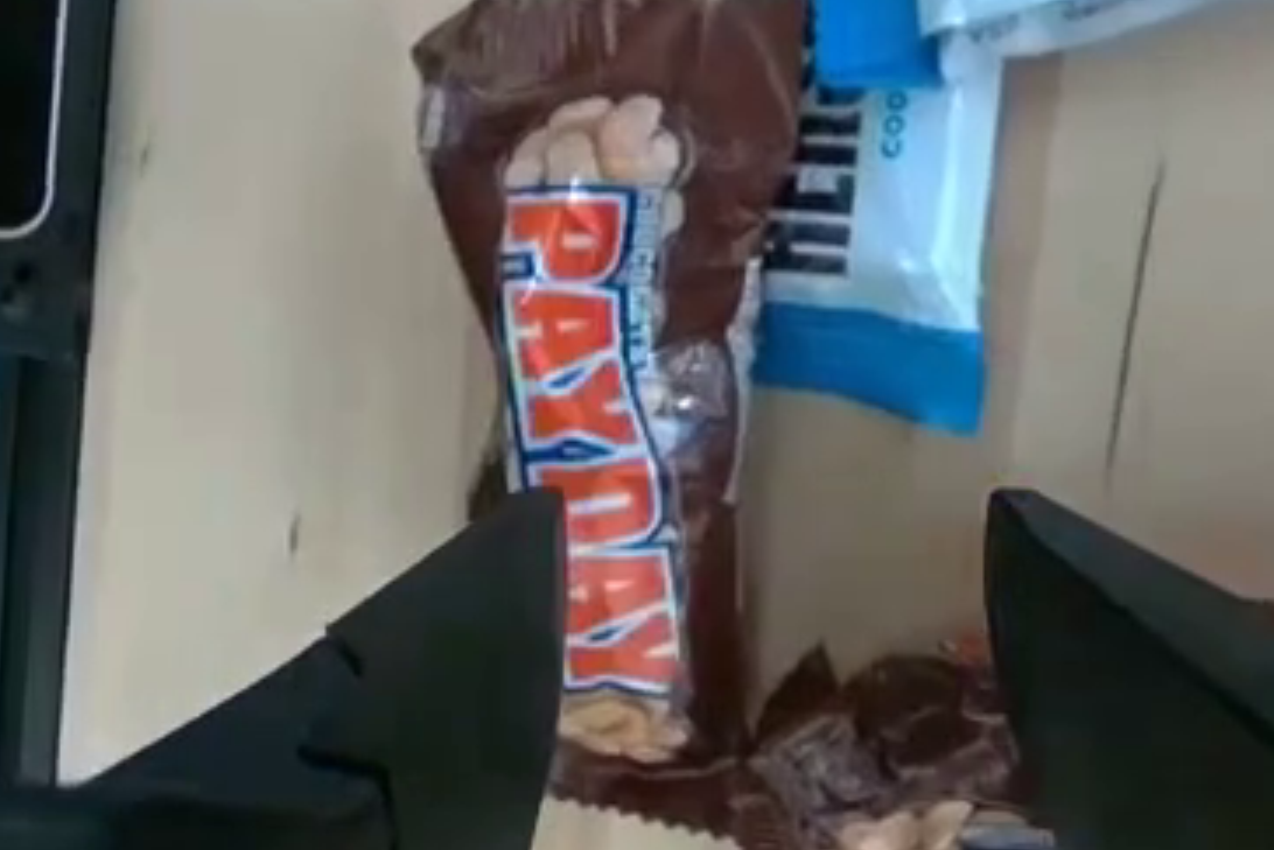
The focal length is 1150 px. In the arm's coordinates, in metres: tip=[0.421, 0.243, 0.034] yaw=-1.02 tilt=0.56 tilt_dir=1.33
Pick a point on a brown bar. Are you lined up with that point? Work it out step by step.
Brown bar: pixel (600, 435)
Going straight down, the gripper lands at: (888, 518)
Error right in the image: about -0.024 m
Error up in the image: about 0.011 m
Image right, in the arm's axes = (cos(yaw), sin(yaw)) = (cos(-1.02), sin(-1.02)) = (0.523, -0.852)
Image up, in the arm's axes = (-sin(yaw), cos(yaw)) = (0.852, 0.523)
Move = error right * image right + error up * image up = -0.024 * (0.523, -0.852) + 0.011 * (0.852, 0.523) = (-0.003, 0.026) m
Goal = tip + move = (0.421, 0.243) + (-0.003, 0.026) = (0.418, 0.269) m
Length of the move = sqrt((-0.003)^2 + 0.026^2) = 0.026 m
Lined up (within 0.02 m)? 0.026 >= 0.02, so no
